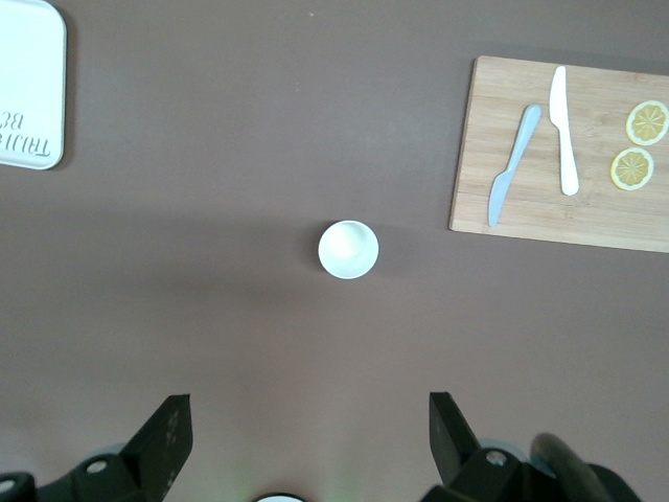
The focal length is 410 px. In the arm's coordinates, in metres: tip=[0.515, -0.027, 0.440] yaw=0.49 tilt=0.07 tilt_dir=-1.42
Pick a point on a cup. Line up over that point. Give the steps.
Cup: pixel (349, 245)
Spot straight below the gripper: (332, 246)
Gap right in the image ~ 0.023 m
Gap up in the image ~ 0.001 m
Image right, in the arm's axes = (cos(yaw), sin(yaw)) = (cos(0.49), sin(0.49)) = (0.882, 0.471)
Image up, in the arm's axes = (-sin(yaw), cos(yaw)) = (-0.471, 0.882)
Move = gap right * image right + gap up * image up = 0.023 * (0.882, 0.471) + 0.001 * (-0.471, 0.882) = (0.020, 0.012) m
Target = tip + move = (0.515, -0.027) + (0.020, 0.012) = (0.535, -0.015) m
Distance to move = sqrt(0.020**2 + 0.012**2) = 0.023 m
Lined up before moving (within 0.02 m)? 0.023 >= 0.02, so no
